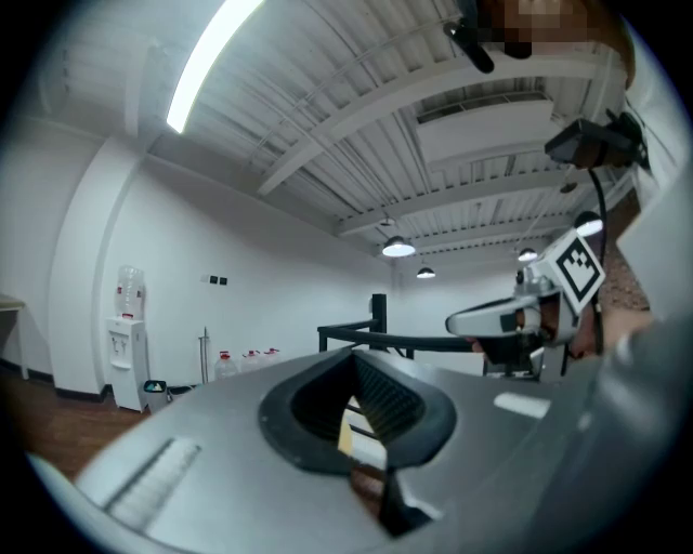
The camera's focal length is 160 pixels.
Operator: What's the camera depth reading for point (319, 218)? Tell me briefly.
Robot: Roughly 309 cm.
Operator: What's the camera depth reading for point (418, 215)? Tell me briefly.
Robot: Roughly 333 cm.
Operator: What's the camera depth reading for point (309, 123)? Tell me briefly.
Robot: Roughly 133 cm.
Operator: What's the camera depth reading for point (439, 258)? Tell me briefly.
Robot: Roughly 584 cm.
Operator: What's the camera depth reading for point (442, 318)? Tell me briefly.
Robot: Roughly 538 cm.
